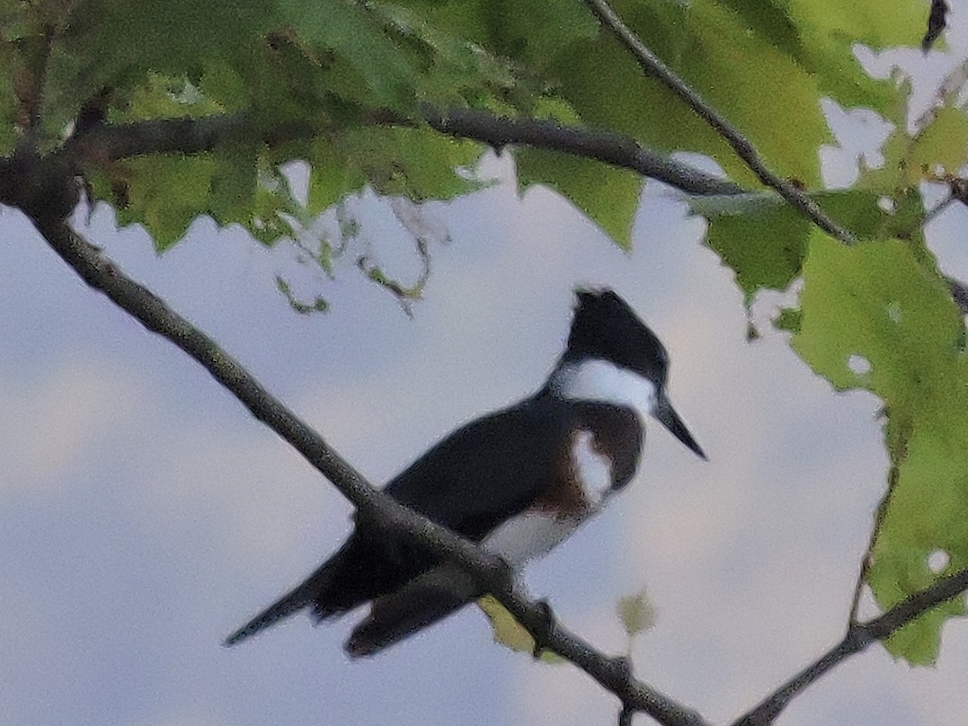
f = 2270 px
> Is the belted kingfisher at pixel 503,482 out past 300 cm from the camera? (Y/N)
N
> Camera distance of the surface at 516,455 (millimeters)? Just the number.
1340
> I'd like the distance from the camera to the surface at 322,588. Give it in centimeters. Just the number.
121.9
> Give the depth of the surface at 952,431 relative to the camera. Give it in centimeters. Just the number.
82.1
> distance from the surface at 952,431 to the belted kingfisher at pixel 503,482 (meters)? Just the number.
0.530
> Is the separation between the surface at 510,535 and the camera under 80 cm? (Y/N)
N
